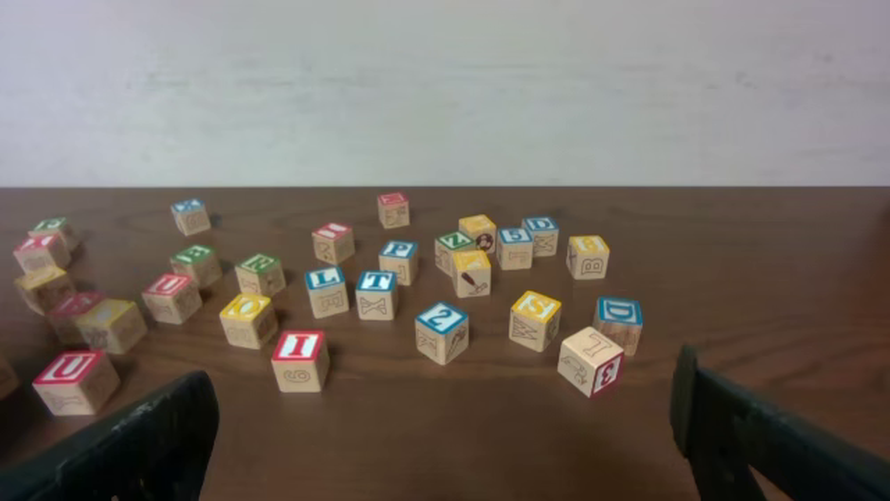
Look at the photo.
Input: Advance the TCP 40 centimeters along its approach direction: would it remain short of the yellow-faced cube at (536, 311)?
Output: nope
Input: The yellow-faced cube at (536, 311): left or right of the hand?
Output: right
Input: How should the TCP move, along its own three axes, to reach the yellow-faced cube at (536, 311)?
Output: 7.1 centimeters to the right, 11.5 centimeters down and 22.1 centimeters forward
